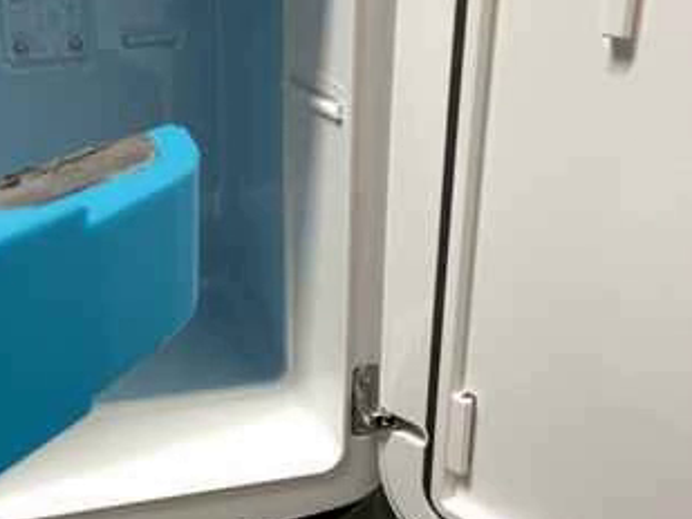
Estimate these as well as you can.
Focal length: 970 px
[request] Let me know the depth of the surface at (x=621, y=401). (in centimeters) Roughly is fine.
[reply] It's roughly 34 centimetres from the lens.
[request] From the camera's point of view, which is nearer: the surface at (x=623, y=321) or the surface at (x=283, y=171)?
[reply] The surface at (x=623, y=321), by the look of it.
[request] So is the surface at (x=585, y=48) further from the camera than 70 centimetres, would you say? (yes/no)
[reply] No.
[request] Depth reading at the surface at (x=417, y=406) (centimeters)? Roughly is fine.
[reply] Looks like 40 centimetres.
